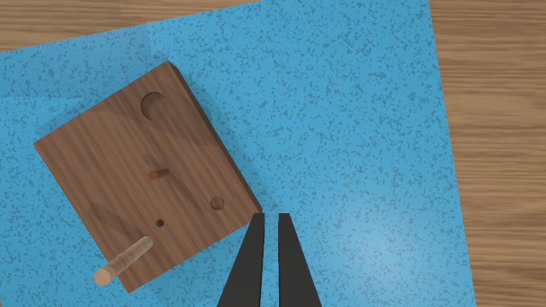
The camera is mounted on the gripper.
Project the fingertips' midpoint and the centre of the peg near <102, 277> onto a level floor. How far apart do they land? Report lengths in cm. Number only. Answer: 10.2
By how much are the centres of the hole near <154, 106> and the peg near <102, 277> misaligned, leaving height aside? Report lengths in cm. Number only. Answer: 10.2
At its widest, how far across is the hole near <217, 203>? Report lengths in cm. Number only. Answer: 1.1
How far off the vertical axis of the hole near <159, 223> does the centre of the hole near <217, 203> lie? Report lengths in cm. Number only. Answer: 4.6
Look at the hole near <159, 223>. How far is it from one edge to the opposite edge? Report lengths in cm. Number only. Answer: 0.6
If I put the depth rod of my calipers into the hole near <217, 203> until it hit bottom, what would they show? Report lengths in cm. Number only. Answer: 0.3
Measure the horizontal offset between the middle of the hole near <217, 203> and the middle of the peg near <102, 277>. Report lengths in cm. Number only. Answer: 6.1
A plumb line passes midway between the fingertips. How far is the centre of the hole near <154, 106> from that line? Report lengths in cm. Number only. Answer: 10.7
